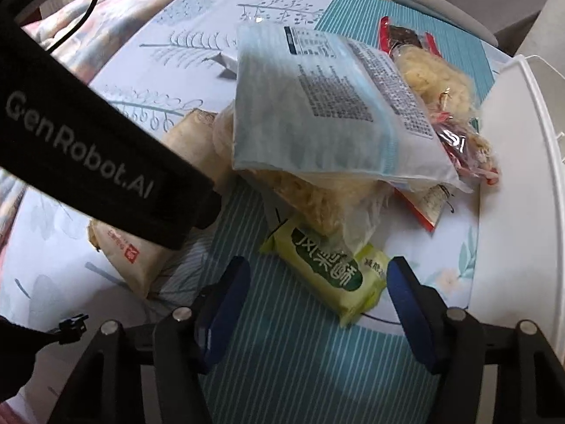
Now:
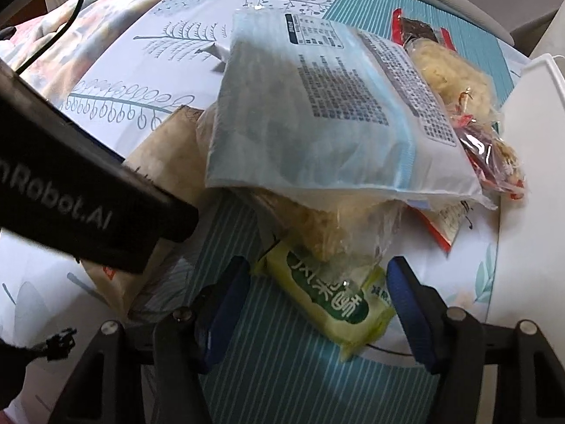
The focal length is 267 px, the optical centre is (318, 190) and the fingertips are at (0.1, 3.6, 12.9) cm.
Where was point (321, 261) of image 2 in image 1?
[322, 235]
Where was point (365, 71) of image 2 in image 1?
[354, 78]
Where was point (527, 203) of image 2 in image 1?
[502, 188]
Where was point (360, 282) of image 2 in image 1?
[354, 254]
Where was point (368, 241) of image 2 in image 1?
[360, 218]
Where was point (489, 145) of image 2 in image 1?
[463, 138]
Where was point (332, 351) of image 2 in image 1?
[333, 319]
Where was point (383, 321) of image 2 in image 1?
[376, 290]
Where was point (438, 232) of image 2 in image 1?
[422, 215]
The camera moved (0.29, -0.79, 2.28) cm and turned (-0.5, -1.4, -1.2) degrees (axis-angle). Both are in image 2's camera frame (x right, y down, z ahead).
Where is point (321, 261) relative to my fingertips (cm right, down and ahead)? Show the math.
Same point in image 1: (322, 235)
Lens distortion: small
With the camera's turn undone = (322, 235) rotated by (0.5, 1.4, 1.2) degrees = (328, 233)
Parallax in y = 233 - 261 = -28 px
Pixels from centre = 233 - 190 = 43 px
Depth = (focal length * move down - pixels from centre * move ahead) / parallax = (267 * (-0.79) - 43 * 2.28) / (-28) = (-210.93 - 98.04) / (-28) = -308.97 / (-28) = 11.0 cm
Right of the camera = (x - centre x) * depth / focal length = (321 - 318) * 11.0 / 267 = 0.1 cm
Down from the camera = (y - centre y) * depth / focal length = (261 - 190) * 11.0 / 267 = 2.9 cm
Offset = (right, down, depth) - fingertips = (0.1, 2.9, 11.0) - (0.1, 3.6, 12.9) = (0.0, -0.7, -1.9) cm
Between the fingers? maybe
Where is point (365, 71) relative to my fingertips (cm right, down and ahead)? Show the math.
Same point in image 1: (354, 78)
Lens distortion: small
With the camera's turn undone = (354, 78) rotated by (0.5, 1.4, 1.2) degrees = (363, 76)
Parallax in y = 76 - 71 = 5 px, too small to triangulate
Estimated depth: about 12.0 cm
Right of the camera: about 2.3 cm
Down from the camera: about -5.8 cm
Offset = (right, down, depth) - fingertips = (2.3, -5.8, 12.0) - (0.1, 3.6, 12.9) = (2.2, -9.4, -0.9) cm
Between the fingers? no
